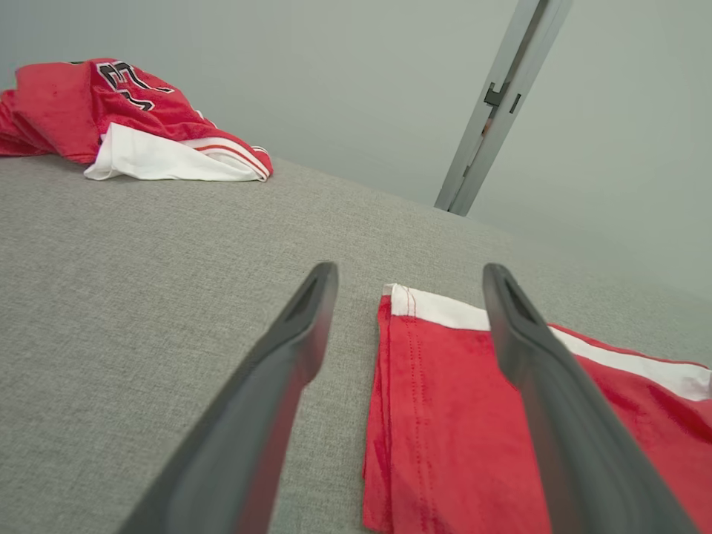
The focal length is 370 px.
> How do the jersey located at x=110, y=119 and the garment located at x=429, y=414 compare, which is closer to the camera?
That would be the garment.
> Compared with the spot at x=402, y=486, is the spot at x=435, y=391 closer to the camera? Answer yes or no.
No.
> Estimate the camera's range to the spot at x=179, y=28. (Unit: inches) Roughly is fine.
It's 24 inches away.
> The spot at x=305, y=361 and the spot at x=176, y=349: how much farther off is the second one? (Unit: inches) Roughly is fine.
5 inches farther.
> how far away is the jersey located at x=110, y=119 from the spot at x=489, y=170
(Unit: inches) Roughly is fine.
Estimated: 24 inches.
